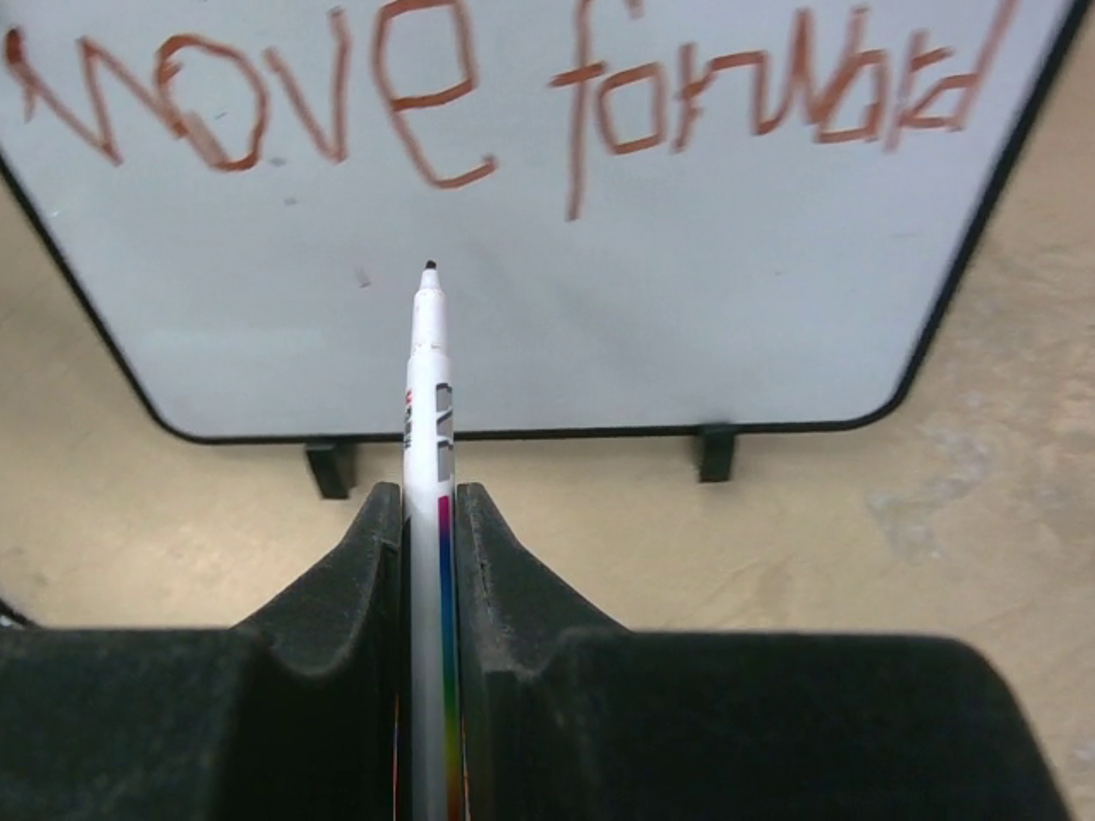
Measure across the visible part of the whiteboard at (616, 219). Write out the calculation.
Real size ≈ 29.7 cm
Opposite edges: (35, 219), (982, 219)
Apparent size = 982 − 35 = 947 px
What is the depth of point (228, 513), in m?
0.346
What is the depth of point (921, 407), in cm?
31.1
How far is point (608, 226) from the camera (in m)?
0.229
